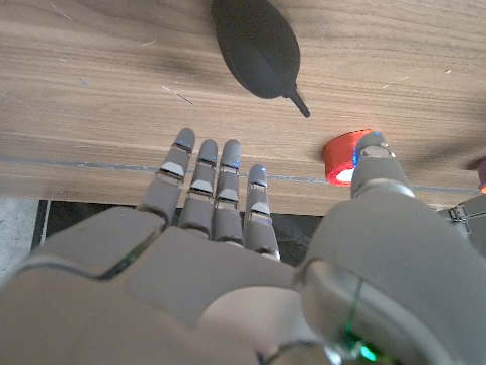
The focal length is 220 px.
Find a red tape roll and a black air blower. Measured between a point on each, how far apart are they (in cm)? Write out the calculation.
Red tape roll: at (346, 160), depth ≈ 30.7 cm
Black air blower: at (255, 46), depth ≈ 14.7 cm
Gap across the image ≈ 13.5 cm
Depth gap = 30.7 - 14.7 = 16.0 cm
Total distance = √(gap across the image² + depth gap²) = √(13.5² + 16.0²) = 20.9 cm
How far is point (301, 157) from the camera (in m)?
0.379
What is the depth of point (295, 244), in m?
0.694
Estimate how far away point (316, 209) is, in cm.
65.3
